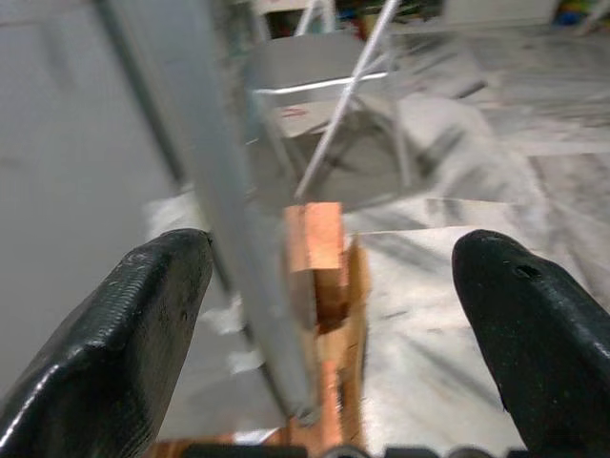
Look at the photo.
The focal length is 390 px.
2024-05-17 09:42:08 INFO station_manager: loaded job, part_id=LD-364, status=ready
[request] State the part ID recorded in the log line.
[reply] The part ID is LD-364.
[request] Can you measure the block at pixel <315, 239> to the surface at <450, 328>? Measure in inches.
[reply] approx. 14.4 inches
[request] Which of these is closer to the viewer: the surface at <371, 233> or the surface at <434, 339>?
[reply] the surface at <434, 339>
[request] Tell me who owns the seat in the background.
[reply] I can't tell who owns it from the photo.
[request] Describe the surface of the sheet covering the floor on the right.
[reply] The pale sheet looks wrinkled and creased, with some darker patches.
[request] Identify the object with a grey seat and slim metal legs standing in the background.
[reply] It looks like a folding chair.
